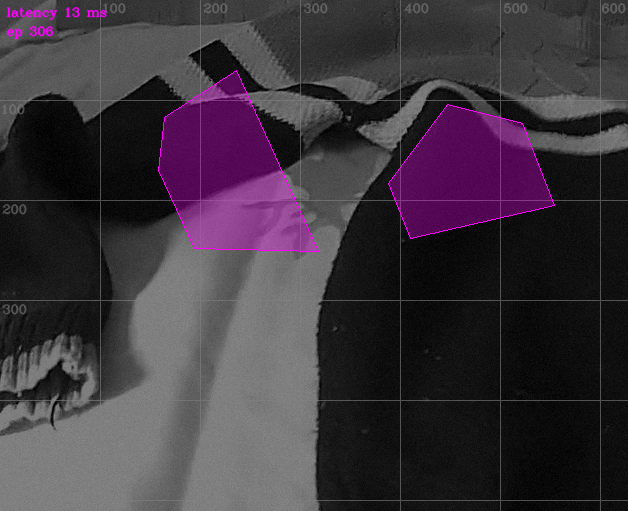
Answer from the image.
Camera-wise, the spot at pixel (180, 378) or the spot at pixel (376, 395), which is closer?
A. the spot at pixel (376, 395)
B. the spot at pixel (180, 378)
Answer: A. the spot at pixel (376, 395)
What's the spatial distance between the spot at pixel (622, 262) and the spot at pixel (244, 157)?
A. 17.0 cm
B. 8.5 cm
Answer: A. 17.0 cm
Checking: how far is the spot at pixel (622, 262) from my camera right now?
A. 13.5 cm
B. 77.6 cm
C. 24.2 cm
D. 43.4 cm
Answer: C. 24.2 cm
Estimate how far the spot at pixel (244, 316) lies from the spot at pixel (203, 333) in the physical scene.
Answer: 1.5 cm
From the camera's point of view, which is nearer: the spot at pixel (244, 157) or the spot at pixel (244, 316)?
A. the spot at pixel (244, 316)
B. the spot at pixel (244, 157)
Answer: A. the spot at pixel (244, 316)
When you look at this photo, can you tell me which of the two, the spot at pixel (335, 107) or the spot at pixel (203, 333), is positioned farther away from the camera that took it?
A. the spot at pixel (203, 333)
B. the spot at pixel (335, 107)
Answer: B. the spot at pixel (335, 107)
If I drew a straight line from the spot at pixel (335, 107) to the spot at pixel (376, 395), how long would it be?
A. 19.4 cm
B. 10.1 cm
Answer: A. 19.4 cm
